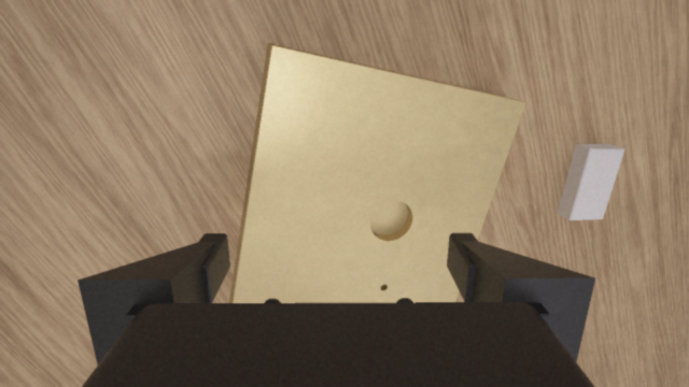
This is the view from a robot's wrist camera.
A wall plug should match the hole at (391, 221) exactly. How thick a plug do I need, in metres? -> about 0.026 m
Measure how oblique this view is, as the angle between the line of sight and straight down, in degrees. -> about 25°
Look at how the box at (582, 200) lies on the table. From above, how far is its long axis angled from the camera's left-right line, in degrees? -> about 86°
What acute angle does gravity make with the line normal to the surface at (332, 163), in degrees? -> about 0°
